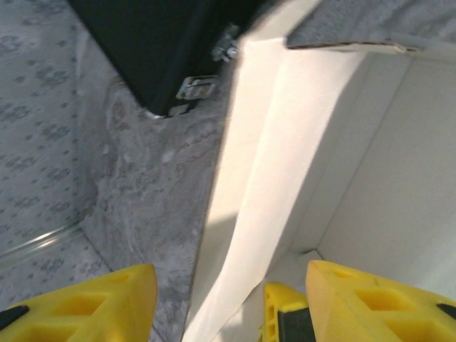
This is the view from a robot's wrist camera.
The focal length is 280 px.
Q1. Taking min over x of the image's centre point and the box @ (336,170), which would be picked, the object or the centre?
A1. The centre

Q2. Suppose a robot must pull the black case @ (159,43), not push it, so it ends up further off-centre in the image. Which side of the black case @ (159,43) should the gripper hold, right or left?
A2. Left

